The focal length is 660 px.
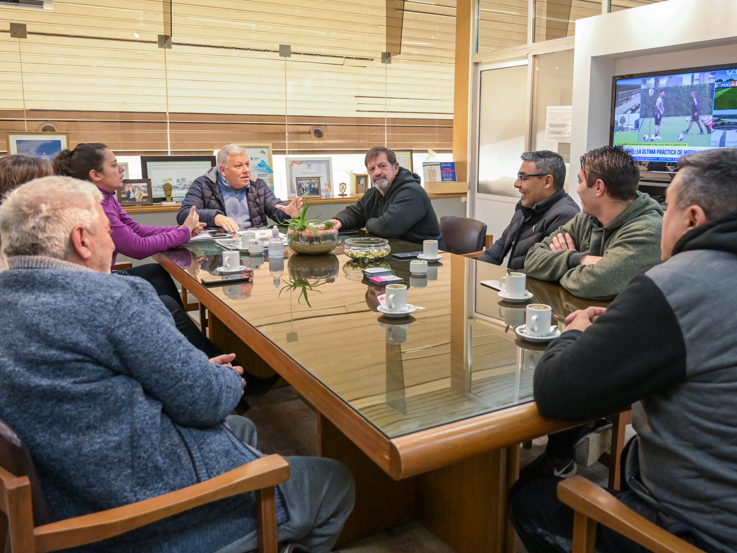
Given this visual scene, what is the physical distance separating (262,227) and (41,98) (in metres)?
2.67

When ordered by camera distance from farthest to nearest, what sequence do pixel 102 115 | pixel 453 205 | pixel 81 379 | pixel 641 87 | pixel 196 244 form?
pixel 453 205, pixel 102 115, pixel 641 87, pixel 196 244, pixel 81 379

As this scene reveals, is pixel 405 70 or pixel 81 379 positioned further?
pixel 405 70

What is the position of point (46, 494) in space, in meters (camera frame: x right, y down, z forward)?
(-0.65, 0.44, 1.33)

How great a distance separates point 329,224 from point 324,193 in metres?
3.46

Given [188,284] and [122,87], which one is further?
[122,87]

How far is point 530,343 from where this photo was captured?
1.79 metres

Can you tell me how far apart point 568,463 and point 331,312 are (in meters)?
0.91

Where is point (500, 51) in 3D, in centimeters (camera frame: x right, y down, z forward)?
(128, -218, 632)

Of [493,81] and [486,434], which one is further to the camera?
[493,81]

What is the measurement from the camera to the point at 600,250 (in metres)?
2.56

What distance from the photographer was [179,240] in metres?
3.56

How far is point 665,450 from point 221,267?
6.96ft

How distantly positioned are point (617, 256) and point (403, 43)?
205 inches

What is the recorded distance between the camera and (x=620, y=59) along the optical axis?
16.5 ft

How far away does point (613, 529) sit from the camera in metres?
1.25

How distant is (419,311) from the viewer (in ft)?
7.02

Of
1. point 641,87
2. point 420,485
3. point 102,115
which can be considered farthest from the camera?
point 102,115

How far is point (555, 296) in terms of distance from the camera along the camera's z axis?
232cm

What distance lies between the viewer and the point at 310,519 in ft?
5.13

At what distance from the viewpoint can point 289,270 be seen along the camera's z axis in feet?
9.60

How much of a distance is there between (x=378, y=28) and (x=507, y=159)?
1.90 metres

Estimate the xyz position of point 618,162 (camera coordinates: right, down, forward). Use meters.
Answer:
(0.94, -0.43, 2.45)
